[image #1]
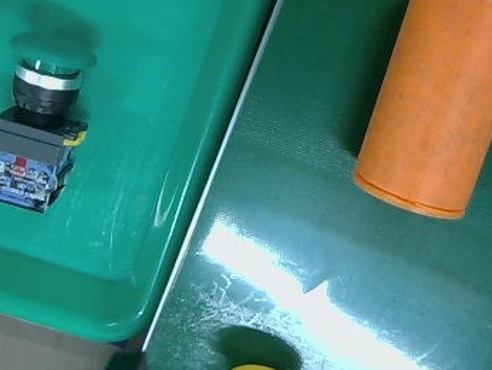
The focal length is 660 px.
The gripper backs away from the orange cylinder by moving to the left.
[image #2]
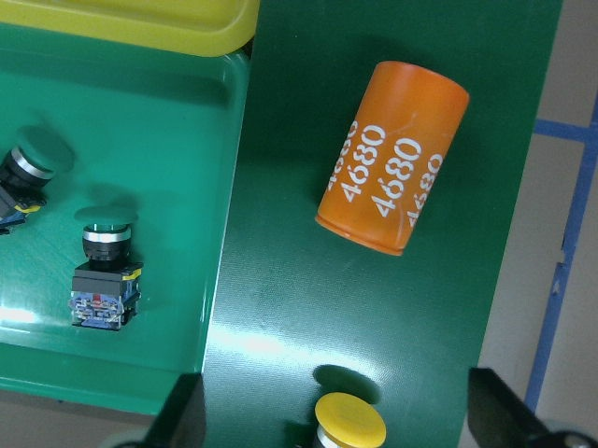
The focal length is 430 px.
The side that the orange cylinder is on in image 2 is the right.
